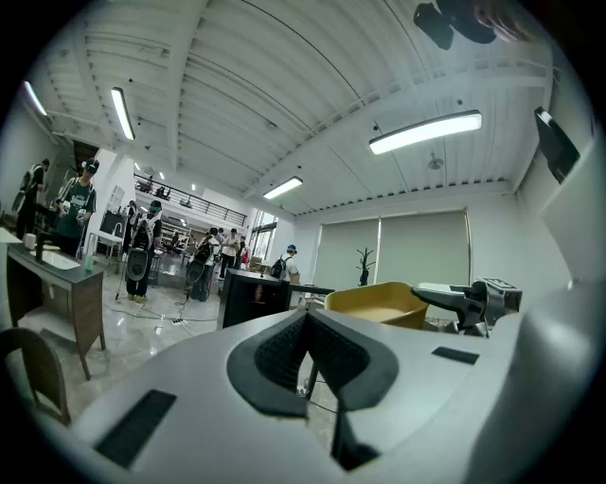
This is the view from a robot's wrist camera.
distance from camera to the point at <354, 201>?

approximately 3.15 m

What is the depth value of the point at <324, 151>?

approximately 1.89 m

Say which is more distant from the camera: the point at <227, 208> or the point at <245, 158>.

the point at <227, 208>

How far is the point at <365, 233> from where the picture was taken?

approximately 3.12 m

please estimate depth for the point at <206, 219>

approximately 5.06 m

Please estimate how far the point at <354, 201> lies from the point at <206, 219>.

approximately 5.40 m

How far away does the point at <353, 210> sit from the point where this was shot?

approximately 3.18 m

